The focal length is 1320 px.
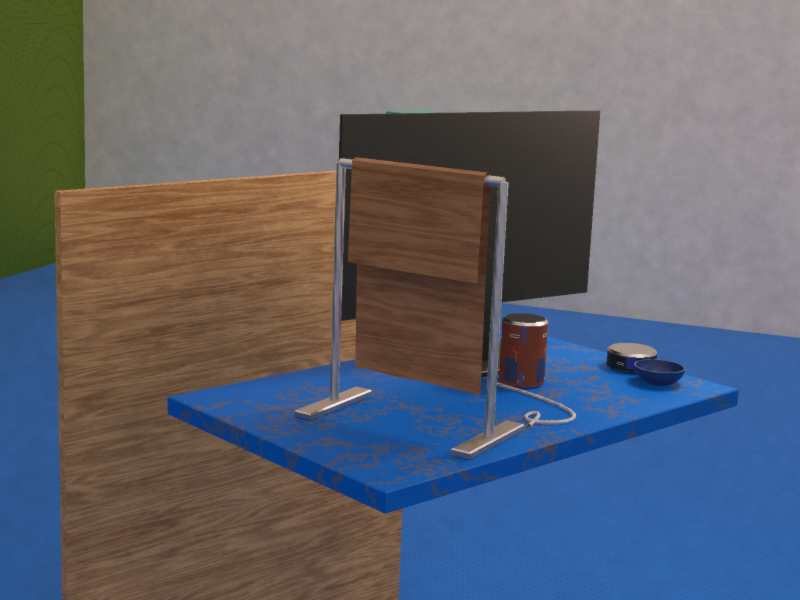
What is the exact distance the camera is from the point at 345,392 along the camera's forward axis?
203.2cm

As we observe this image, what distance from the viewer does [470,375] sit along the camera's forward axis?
1873 mm

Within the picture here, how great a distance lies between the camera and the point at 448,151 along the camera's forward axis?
2.154 m

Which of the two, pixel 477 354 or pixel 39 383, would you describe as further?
pixel 39 383

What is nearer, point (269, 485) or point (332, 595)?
point (269, 485)

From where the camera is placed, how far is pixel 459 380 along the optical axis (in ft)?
6.183

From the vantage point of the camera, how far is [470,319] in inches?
73.05

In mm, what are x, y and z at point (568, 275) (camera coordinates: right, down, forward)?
(301, -44, 2356)

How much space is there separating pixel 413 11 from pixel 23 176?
1926 millimetres

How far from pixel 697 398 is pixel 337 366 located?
23.26 inches

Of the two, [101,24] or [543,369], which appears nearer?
[543,369]

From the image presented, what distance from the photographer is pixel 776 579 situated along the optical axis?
3.113 metres

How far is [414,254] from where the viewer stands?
1859 millimetres

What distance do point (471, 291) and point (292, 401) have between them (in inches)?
14.00

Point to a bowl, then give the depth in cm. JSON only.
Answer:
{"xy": [659, 371], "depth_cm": 222.7}

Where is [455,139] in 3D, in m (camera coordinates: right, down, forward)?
(0.091, -0.262, 2.157)

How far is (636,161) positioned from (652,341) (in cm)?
79.0

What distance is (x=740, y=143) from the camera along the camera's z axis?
17.698 feet
